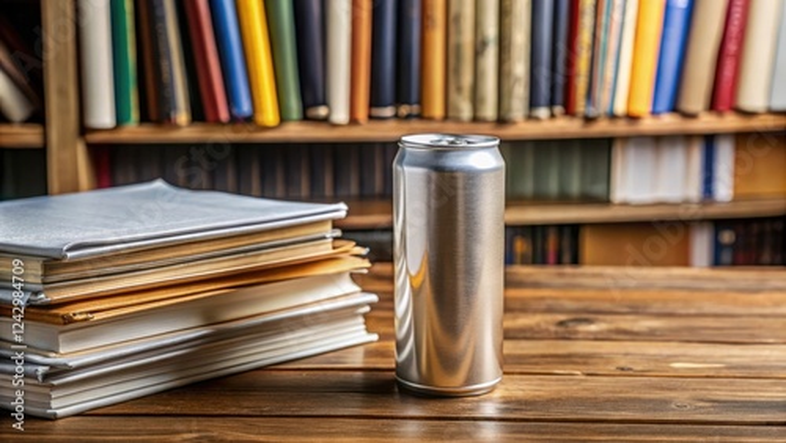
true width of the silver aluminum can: 6 centimetres.
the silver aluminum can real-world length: 15 centimetres.
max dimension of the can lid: 6 centimetres.
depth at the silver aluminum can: 101 centimetres.
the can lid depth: 101 centimetres.
